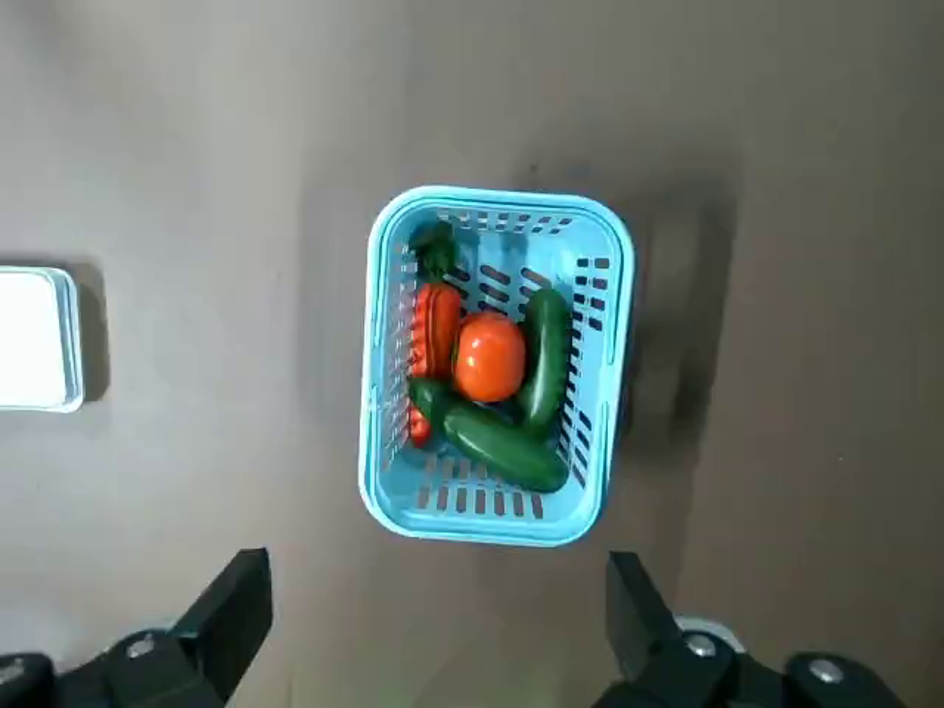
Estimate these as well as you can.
Query: Checking: how far is the tomato at [490, 357] from my camera right now, in centimeters? A rough figure will do.
Result: 51 cm.
Query: Is the tomato at [490, 357]'s width bigger than 3 cm? (yes/no)
Result: Yes.
Query: Which object lies further away from the lens, the shopping basket at [387, 512] or the carrot at [431, 338]?
Result: It would be the carrot.
